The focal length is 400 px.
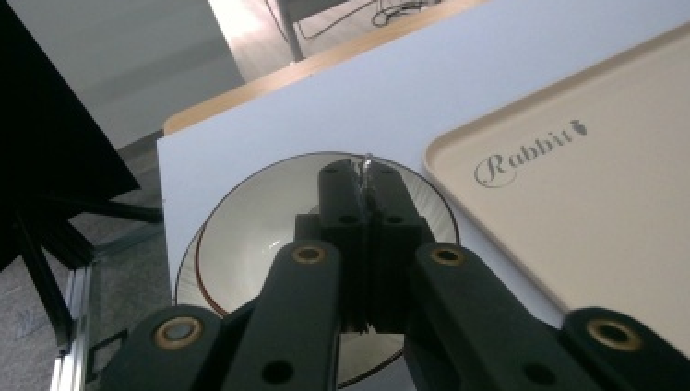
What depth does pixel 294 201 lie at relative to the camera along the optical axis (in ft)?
0.842

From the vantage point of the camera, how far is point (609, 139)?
1.003 feet

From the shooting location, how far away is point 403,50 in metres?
0.494

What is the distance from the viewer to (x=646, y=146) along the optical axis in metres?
0.293

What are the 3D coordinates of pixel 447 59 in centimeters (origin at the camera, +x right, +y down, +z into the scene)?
(11.3, -15.1, 45.3)

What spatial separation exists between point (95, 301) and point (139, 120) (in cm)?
81.7

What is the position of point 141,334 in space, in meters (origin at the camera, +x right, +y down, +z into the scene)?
(-0.031, 0.021, 0.058)

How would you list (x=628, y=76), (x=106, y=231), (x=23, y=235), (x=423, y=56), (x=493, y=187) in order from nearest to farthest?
(x=493, y=187), (x=628, y=76), (x=423, y=56), (x=23, y=235), (x=106, y=231)

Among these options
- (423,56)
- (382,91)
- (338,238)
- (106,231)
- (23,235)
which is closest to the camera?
(338,238)

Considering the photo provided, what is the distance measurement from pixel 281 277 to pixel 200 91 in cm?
185.3

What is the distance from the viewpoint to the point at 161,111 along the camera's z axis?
1.729 metres

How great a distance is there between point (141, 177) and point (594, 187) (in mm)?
1736

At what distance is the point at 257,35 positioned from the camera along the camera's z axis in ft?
8.421

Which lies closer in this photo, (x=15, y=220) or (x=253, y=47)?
(x=15, y=220)

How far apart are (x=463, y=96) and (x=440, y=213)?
0.610 ft

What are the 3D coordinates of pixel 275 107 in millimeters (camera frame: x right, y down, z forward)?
(-80, -101, 459)

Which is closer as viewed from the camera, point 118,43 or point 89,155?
point 89,155

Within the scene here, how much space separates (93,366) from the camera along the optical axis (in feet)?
3.537

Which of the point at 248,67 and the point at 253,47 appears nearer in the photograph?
the point at 248,67

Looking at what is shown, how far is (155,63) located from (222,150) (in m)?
1.444

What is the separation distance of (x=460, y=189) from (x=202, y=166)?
9.99 inches

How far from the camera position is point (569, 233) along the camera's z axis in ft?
0.834

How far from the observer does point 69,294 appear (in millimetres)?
1260
